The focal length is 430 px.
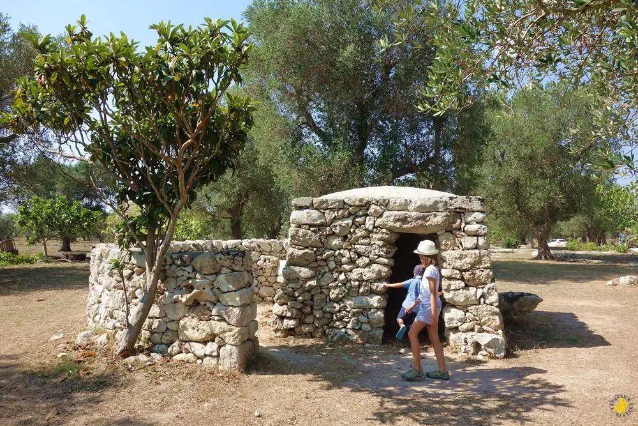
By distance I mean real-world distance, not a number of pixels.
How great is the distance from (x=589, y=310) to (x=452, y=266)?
17.3ft

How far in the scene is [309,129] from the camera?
16906mm

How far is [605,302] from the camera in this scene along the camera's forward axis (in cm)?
1093

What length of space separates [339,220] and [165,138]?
3.17 meters

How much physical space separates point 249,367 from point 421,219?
3.61 meters

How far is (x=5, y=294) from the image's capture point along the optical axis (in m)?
11.6

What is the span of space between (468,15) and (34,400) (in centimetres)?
651

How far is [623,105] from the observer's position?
16.6 feet

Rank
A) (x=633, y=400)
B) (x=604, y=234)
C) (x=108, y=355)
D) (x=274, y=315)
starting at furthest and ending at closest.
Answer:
(x=604, y=234)
(x=274, y=315)
(x=108, y=355)
(x=633, y=400)

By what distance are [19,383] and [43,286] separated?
9149mm

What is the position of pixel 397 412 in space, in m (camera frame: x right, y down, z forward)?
(0.85, 2.16, 4.61)

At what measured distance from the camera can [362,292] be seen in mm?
7402

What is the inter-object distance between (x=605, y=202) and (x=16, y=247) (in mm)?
36953

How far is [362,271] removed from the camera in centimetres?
739

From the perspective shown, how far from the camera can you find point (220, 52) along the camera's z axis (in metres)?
5.36

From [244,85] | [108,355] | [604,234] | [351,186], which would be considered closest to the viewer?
[108,355]

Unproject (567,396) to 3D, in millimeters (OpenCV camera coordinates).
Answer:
(2917, 2157, 5008)

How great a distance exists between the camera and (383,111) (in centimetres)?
1531

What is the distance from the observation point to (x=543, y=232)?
899 inches

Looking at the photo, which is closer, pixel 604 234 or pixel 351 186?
pixel 351 186

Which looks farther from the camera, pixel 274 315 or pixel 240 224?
pixel 240 224

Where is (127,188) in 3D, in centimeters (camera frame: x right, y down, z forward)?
(-288, -37, 643)

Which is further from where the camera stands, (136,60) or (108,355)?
(108,355)
